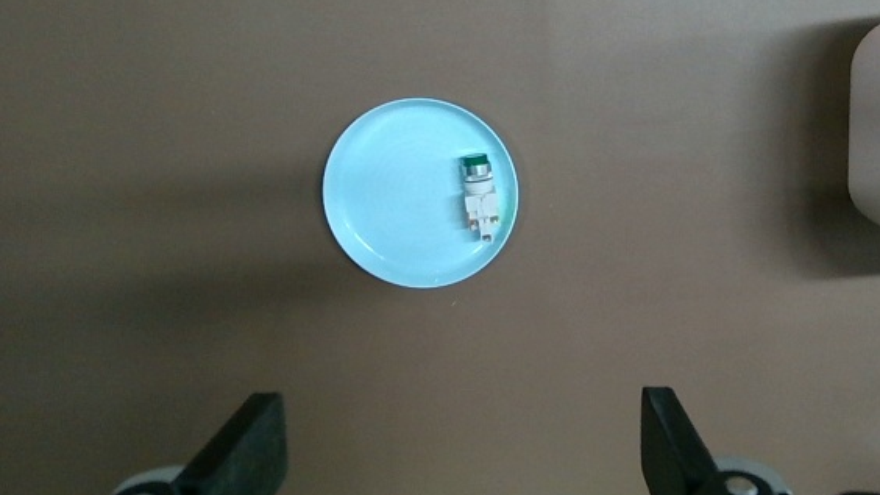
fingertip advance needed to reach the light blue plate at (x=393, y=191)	424 millimeters.
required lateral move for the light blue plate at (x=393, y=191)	Left.
